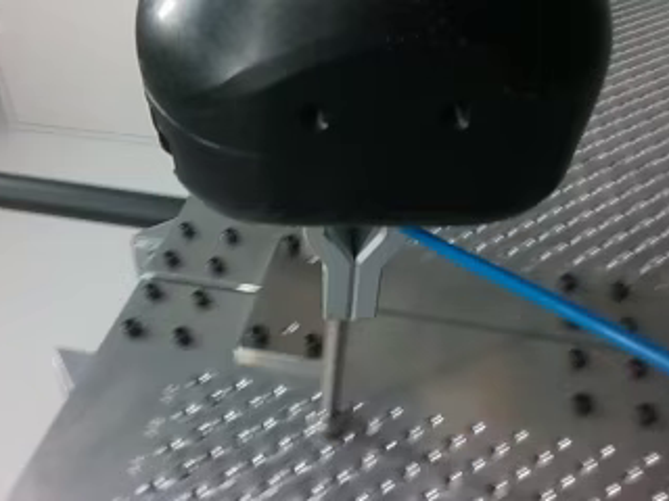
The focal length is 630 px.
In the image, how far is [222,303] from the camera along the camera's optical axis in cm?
37.2

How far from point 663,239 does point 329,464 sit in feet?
0.920

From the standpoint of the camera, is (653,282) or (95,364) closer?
(95,364)

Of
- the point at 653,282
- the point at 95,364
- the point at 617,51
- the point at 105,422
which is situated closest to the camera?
the point at 105,422

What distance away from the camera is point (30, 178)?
50.5 cm

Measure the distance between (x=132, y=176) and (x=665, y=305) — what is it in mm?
1512

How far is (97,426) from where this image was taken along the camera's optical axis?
1.003 feet

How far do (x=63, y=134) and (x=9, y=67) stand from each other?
0.223m

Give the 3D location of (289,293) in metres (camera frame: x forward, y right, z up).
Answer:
(0.375, -0.027, -0.025)

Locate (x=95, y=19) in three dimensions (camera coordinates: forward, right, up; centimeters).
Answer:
(159.7, -60.5, 58.4)

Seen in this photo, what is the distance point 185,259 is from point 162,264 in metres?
0.015

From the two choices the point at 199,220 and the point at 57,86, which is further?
the point at 57,86

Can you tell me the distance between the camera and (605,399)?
332 millimetres

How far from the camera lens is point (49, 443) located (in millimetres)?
297

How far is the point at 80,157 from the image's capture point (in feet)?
5.702

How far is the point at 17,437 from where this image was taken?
1.102 metres

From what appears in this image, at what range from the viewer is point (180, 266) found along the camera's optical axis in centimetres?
39.5
